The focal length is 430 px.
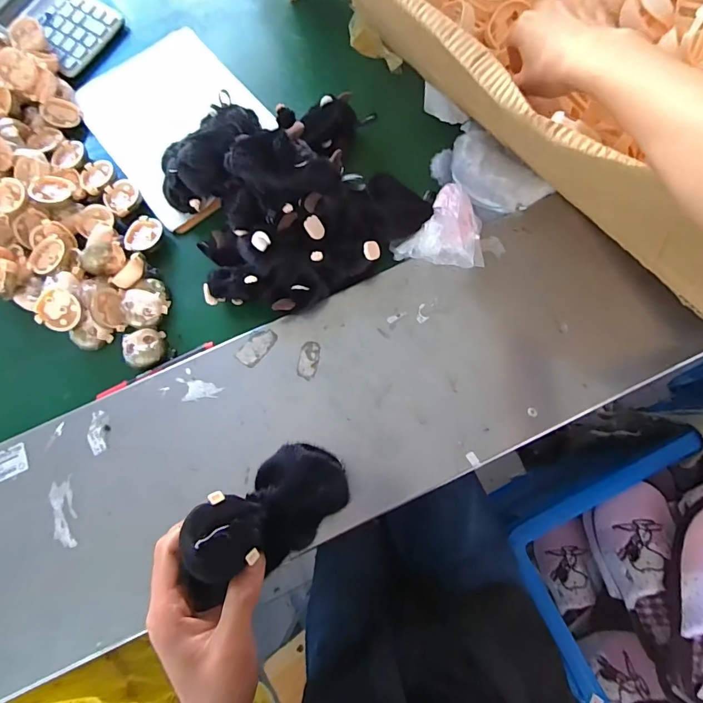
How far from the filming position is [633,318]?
1.720 feet

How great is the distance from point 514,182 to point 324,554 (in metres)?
0.534

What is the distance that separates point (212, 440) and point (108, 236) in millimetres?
288

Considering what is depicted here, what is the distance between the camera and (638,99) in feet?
0.988

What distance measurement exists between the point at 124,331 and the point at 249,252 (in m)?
0.186

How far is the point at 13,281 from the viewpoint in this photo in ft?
1.712

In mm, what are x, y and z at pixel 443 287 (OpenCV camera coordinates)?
(106, -74, 496)

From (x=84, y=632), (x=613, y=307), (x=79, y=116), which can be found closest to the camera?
(x=84, y=632)

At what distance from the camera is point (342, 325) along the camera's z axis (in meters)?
0.492

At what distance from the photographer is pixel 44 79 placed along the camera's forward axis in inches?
24.00

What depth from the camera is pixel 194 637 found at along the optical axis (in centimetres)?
27.8

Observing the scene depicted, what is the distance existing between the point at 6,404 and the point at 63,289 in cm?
14.6

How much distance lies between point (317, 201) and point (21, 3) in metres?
0.637

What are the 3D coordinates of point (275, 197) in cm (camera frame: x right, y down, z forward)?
(-8.3, -16.9, 47.4)

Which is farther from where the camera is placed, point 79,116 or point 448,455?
point 79,116

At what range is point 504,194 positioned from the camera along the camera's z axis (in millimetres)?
505

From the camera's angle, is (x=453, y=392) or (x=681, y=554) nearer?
(x=453, y=392)

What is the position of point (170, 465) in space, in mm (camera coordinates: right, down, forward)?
(-191, 121, 457)

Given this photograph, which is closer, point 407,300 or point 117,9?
point 407,300

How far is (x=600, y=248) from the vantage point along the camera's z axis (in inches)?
19.71

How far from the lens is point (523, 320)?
57.7 centimetres

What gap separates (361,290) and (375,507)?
24.0 cm

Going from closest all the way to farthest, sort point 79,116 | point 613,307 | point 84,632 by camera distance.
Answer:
point 84,632
point 613,307
point 79,116
